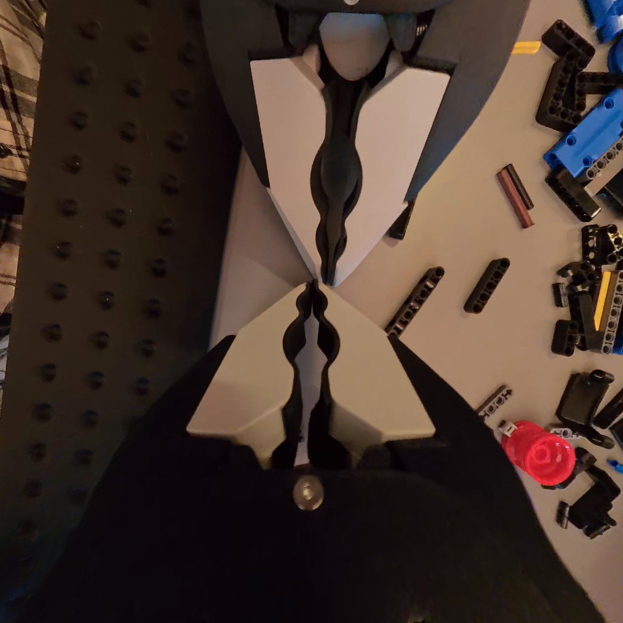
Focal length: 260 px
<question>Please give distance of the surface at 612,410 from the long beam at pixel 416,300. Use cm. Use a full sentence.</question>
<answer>A string stretched from the surface at 612,410 to the long beam at pixel 416,300 would measure 15.6 centimetres.</answer>
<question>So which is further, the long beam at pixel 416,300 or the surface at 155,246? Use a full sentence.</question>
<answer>Of the long beam at pixel 416,300 and the surface at 155,246, the one sitting further away is the long beam at pixel 416,300.</answer>
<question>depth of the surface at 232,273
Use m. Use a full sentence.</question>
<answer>The distance between the lens and the surface at 232,273 is 0.159 metres.</answer>
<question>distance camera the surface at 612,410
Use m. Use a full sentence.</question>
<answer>Seen from the camera, the surface at 612,410 lies at a depth of 0.176 metres.</answer>
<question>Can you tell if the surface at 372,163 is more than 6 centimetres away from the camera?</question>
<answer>Yes</answer>
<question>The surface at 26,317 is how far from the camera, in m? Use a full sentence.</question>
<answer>The surface at 26,317 lies at roughly 0.134 metres from the camera.</answer>
